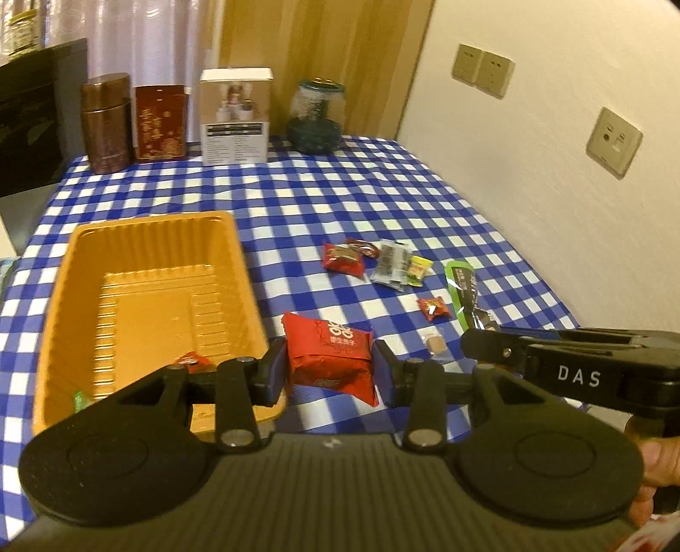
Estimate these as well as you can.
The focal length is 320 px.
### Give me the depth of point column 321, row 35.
approximately 58.0cm

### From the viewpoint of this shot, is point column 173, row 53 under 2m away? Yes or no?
yes

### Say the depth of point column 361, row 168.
approximately 68.6cm

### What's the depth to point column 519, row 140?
approximately 51.2cm

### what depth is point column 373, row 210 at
approximately 56.3cm

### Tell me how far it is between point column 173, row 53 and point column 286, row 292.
approximately 136.1cm

